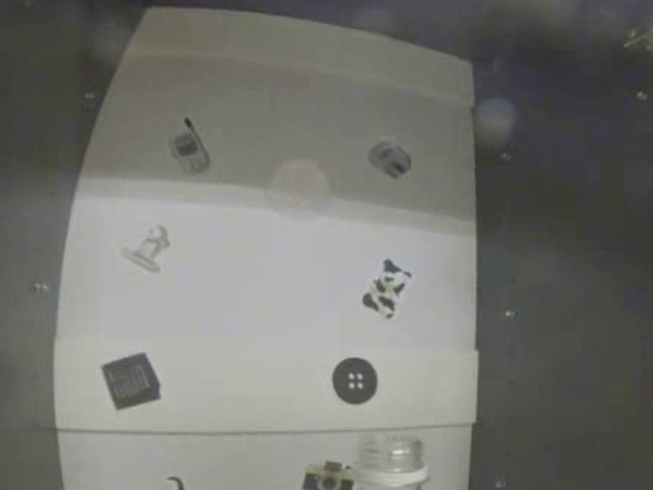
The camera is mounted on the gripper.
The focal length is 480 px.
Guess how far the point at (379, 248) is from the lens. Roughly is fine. approx. 13 centimetres
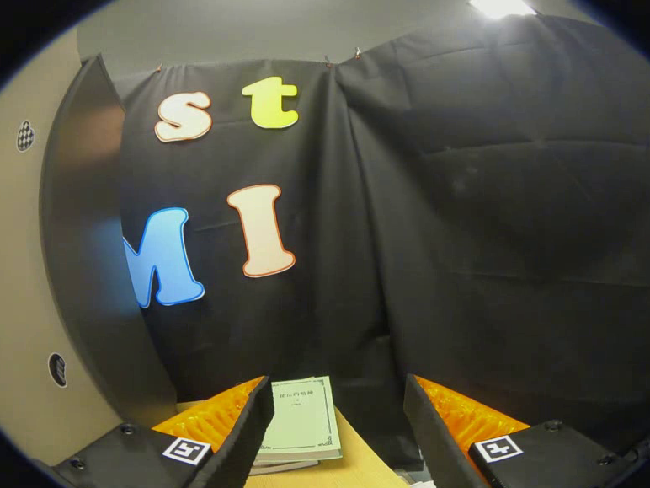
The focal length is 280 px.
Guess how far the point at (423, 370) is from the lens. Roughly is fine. approx. 68 centimetres
